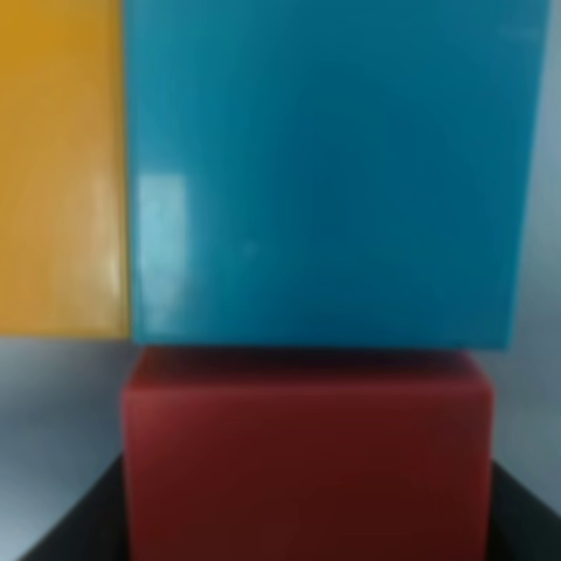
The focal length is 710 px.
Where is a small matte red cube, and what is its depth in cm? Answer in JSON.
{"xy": [265, 455], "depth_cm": 8.5}
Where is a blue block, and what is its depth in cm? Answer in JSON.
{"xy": [330, 151], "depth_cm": 7.8}
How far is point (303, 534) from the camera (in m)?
0.09
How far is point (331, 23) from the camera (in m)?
0.07
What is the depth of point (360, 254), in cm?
8.0
